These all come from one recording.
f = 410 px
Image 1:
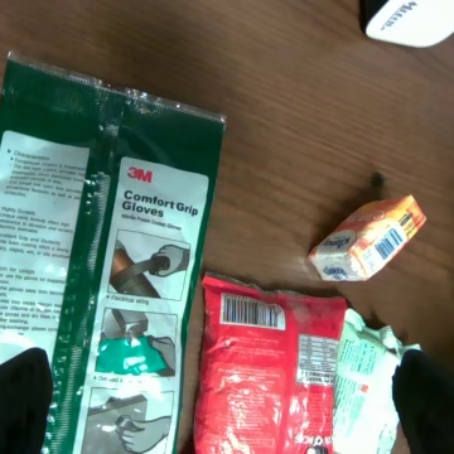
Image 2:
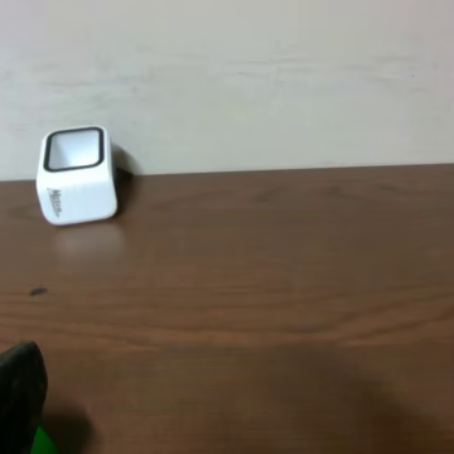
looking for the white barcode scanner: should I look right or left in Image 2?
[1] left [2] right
[1]
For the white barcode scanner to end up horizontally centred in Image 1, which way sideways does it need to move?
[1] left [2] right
[1]
